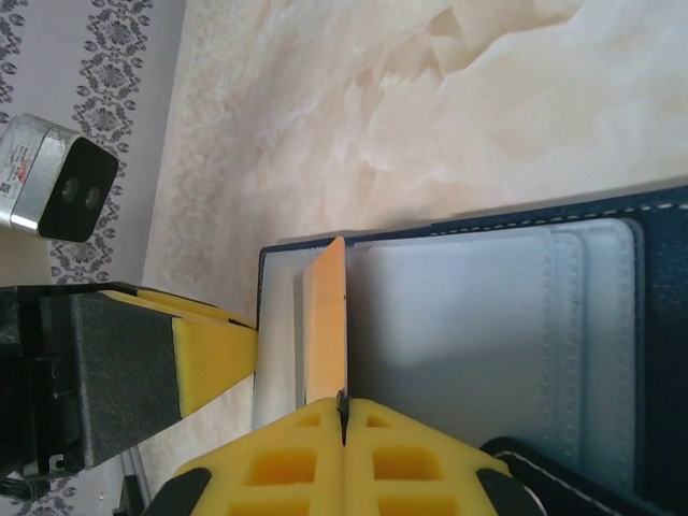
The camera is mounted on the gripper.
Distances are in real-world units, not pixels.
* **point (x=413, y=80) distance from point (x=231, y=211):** 160 mm
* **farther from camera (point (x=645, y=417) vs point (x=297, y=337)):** point (x=297, y=337)
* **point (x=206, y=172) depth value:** 320 mm
